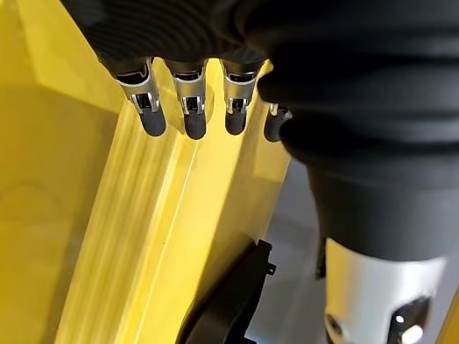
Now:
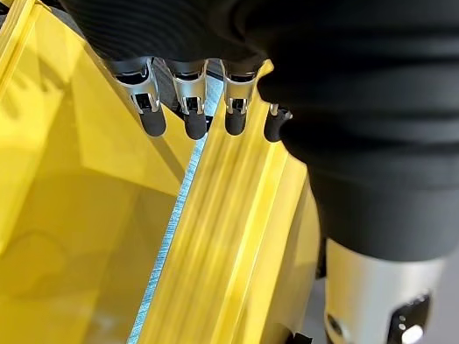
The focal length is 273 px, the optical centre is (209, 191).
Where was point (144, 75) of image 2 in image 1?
on the gripper
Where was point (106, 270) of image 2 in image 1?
[78, 196]
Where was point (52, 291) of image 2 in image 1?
[22, 214]
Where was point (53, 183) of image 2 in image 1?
[5, 99]
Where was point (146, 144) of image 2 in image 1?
hidden
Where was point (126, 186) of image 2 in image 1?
[90, 110]
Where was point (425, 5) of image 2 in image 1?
on the gripper
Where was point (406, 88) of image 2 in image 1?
on the gripper
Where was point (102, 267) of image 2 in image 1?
[73, 193]
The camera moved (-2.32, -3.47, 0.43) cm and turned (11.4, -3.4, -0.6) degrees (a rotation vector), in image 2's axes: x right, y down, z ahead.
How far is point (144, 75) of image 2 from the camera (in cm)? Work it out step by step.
Same point in image 1: it moves with the camera, so can't triangulate
Estimated depth ≈ 11.0 cm
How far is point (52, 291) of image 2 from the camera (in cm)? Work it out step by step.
Same point in image 1: (22, 214)
Lens distortion: small
With the camera's turn undone = (22, 214) rotated by (-11.4, 3.4, 0.6) degrees = (38, 266)
Shift in y = 266 - 291 = -25 px
Pixels from centre = 266 - 191 = 75 px
Depth = (focal length * move down - pixels from centre * move ahead) / shift = (273 * (-3.47) - 75 * 0.43) / (-25) = (-947.31 - 32.25) / (-25) = -979.56 / (-25) = 39.2 cm
